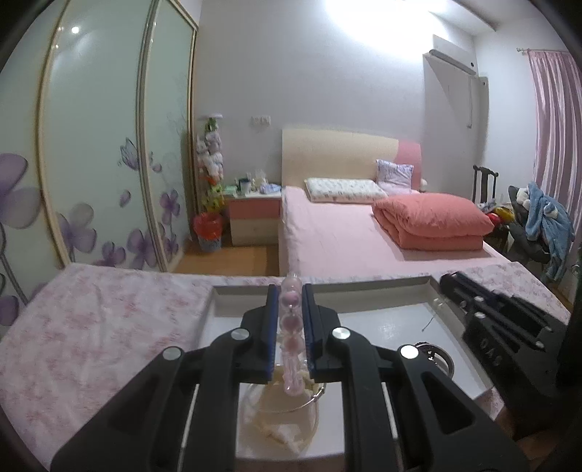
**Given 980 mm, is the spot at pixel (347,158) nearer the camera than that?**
no

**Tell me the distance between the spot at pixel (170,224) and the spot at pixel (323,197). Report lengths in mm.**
about 1216 mm

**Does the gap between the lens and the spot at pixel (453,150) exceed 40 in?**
yes

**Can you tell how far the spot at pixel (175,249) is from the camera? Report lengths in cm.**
about 164.8 cm

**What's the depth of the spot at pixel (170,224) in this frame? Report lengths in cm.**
about 157.9 cm

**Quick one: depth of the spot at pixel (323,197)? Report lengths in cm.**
about 168.7 cm

